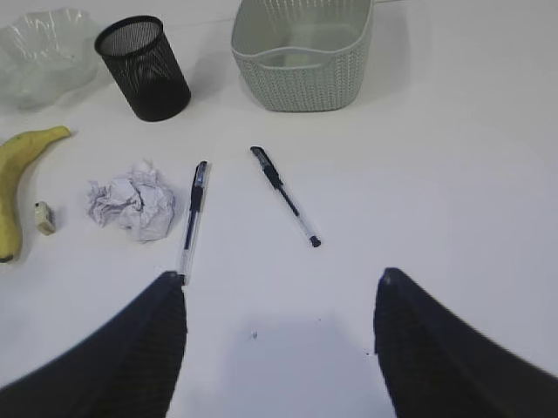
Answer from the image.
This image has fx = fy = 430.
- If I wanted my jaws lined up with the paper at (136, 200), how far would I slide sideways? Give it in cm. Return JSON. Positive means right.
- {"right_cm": -13.7}
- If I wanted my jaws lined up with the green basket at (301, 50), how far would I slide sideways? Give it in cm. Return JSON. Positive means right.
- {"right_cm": 3.1}
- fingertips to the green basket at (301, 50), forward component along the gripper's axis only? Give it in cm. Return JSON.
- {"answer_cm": 34.8}
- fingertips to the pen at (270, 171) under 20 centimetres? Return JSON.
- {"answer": false}
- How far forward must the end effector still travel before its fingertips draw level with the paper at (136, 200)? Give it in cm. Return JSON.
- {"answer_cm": 29.6}
